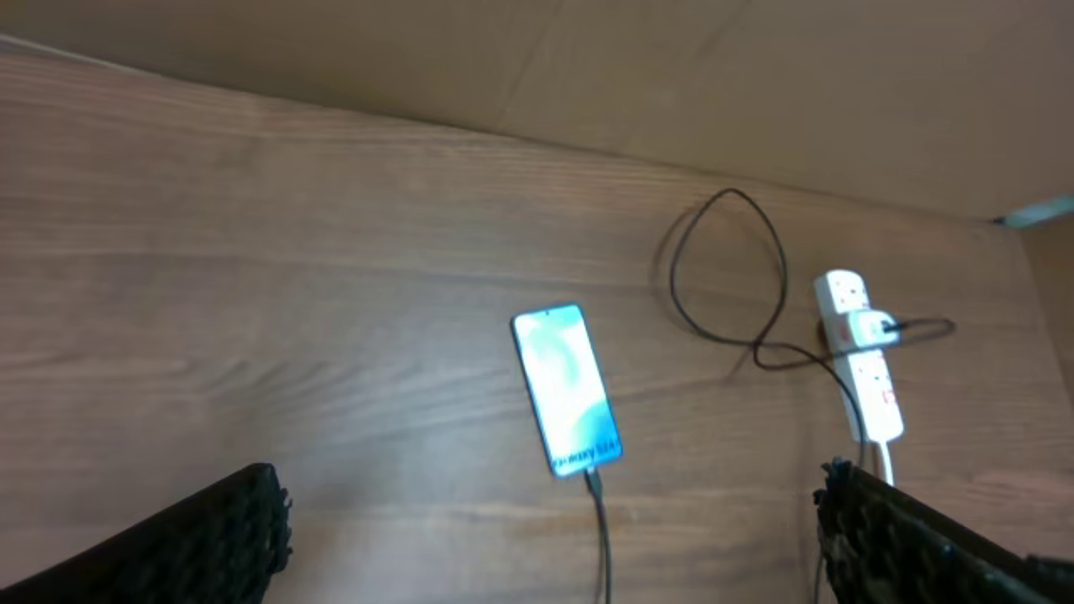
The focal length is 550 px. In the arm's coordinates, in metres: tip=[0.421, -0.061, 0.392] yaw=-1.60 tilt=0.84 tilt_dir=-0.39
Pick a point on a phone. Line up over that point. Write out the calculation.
Phone: at (573, 408)
Spot straight below the gripper: (361, 481)
Offset right in the image: about 0.187 m
Offset up in the image: about 0.067 m
Image right, in the arm's axes = (cos(yaw), sin(yaw)) = (cos(-1.60), sin(-1.60)) = (-0.029, -1.000)
Image up, in the arm's axes = (-sin(yaw), cos(yaw)) = (1.000, -0.029)
Move = offset right * image right + offset up * image up = 0.187 * (-0.029, -1.000) + 0.067 * (1.000, -0.029) = (0.062, -0.189) m
New position = tip + move = (0.421, -0.061) + (0.062, -0.189) = (0.483, -0.250) m
Length of the move = sqrt(0.062^2 + (-0.189)^2) = 0.199 m
Already lined up (within 0.02 m)? 0.199 >= 0.02, so no
